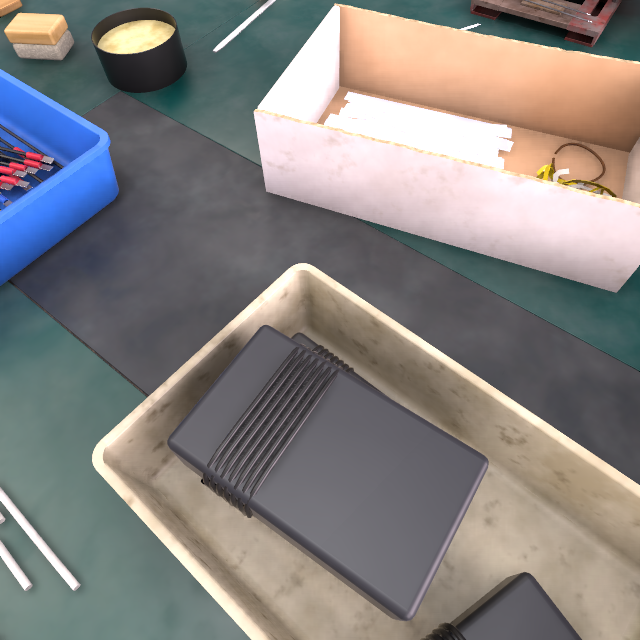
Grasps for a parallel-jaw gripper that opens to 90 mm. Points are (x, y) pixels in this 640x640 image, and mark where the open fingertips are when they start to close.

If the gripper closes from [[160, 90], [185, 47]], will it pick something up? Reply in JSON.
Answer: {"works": true}

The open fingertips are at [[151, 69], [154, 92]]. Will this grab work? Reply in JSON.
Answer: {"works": true}

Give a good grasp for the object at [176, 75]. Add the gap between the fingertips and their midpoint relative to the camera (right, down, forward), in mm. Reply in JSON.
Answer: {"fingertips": [[105, 85], [193, 62]], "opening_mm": 87, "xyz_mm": [-163, -237, 484]}

